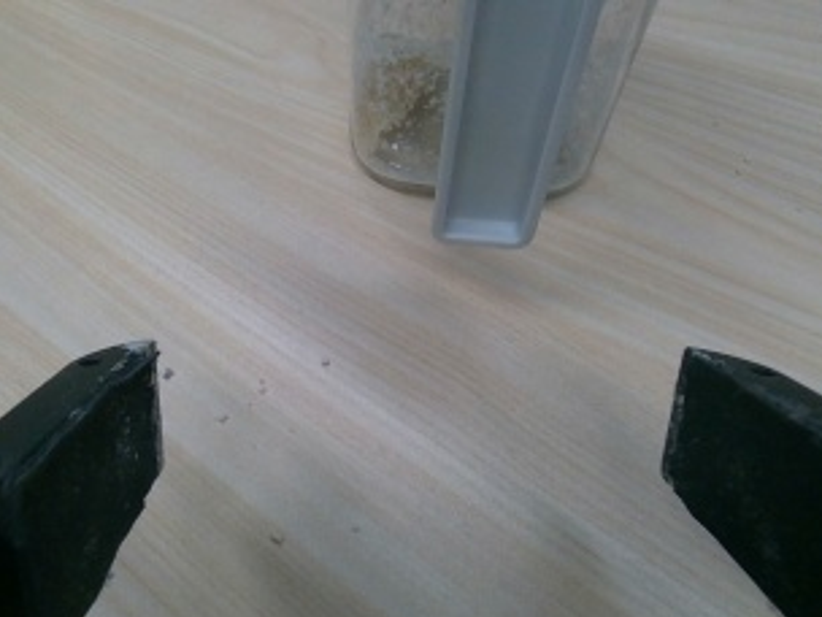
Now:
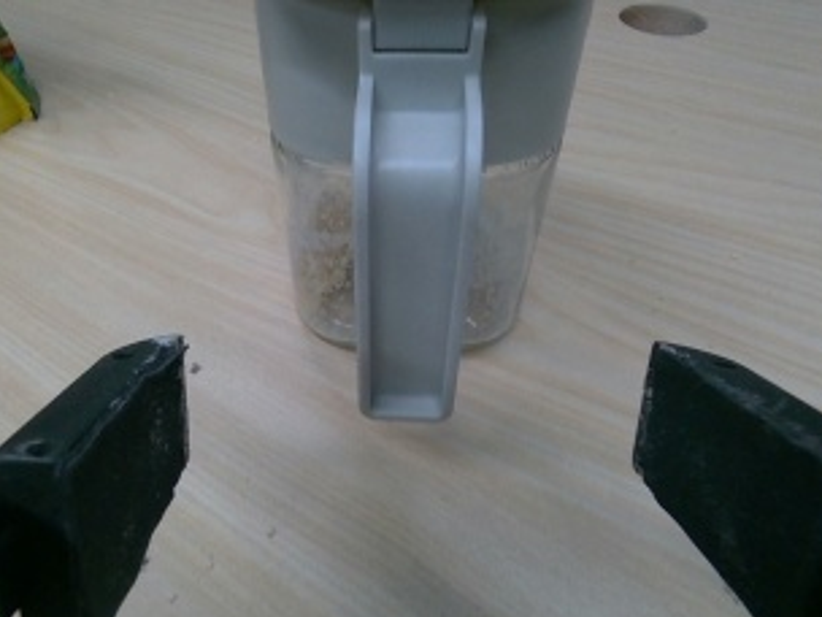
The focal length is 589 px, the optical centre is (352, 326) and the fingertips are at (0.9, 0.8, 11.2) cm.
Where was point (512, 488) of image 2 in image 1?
[582, 334]
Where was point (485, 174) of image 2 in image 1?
out of view
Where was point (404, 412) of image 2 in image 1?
[479, 237]
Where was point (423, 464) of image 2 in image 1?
[487, 306]
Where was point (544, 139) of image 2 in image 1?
out of view
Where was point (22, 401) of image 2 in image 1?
[61, 228]
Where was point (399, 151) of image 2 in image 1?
out of view
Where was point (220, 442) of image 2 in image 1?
[269, 274]
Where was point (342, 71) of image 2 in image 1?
out of view
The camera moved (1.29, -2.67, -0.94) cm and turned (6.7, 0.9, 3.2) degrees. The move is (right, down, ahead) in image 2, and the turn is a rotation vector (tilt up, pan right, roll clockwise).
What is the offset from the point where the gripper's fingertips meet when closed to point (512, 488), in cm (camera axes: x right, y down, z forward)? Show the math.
In image 1: (582, 334)
Lens distortion: small
Without the rotation = (582, 334) rotated by (-6.7, -0.9, -3.2) degrees = (575, 390)
Shift in y = 390 - 488 = -98 px
Pixels from centre = 390 - 326 = 64 px
Depth = (focal length × move down - pixels from centre × move ahead) / shift = (589 × (-2.67) - 64 × (-0.94)) / (-98) = (-1572.63 - (-60.16)) / (-98) = -1512.47 / (-98) = 15.4 cm
Right of the camera = (x - centre x) × depth / focal length = (512 - 352) × 15.4 / 589 = 4.2 cm
Down from the camera = (y - centre y) × depth / focal length = (488 - 326) × 15.4 / 589 = 4.2 cm
From the fingertips = (right, down, depth) - fingertips = (4.2, 4.2, 15.4) - (0.9, 0.8, 11.2) = (3.3, 3.4, 4.2) cm
If I closed now, would that point be between the fingertips? no
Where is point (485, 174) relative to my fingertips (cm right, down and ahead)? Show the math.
In image 1: out of view, so can't triangulate
Depth ≈ 13.6 cm
Right of the camera = (x - centre x) × depth / focal length = (485 - 352) × 13.6 / 589 = 3.1 cm
Down from the camera = (y - centre y) × depth / focal length = (174 - 326) × 13.6 / 589 = -3.5 cm
From the fingertips = (right, down, depth) - fingertips = (3.1, -3.5, 13.6) - (0.9, 0.8, 11.2) = (2.2, -4.3, 2.4) cm
If I closed now, would that point be between the fingertips? no
